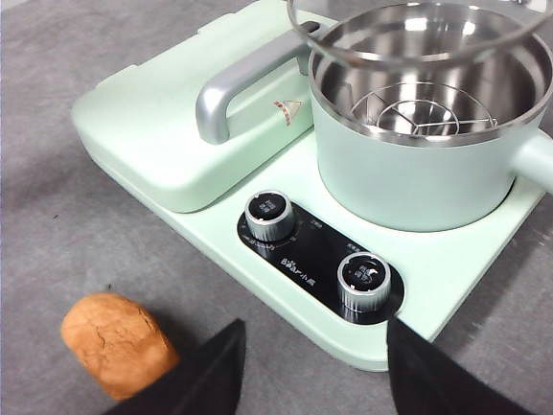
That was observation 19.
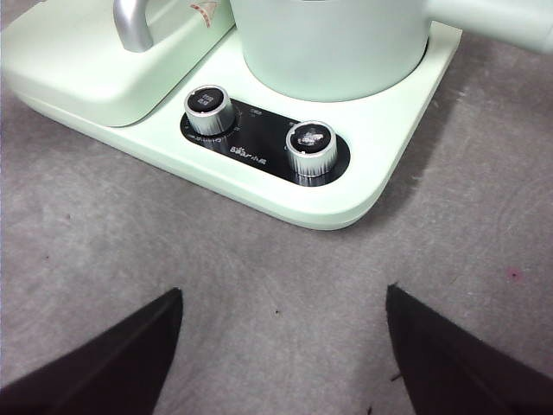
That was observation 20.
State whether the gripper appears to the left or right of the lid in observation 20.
Right.

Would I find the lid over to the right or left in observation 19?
Right.

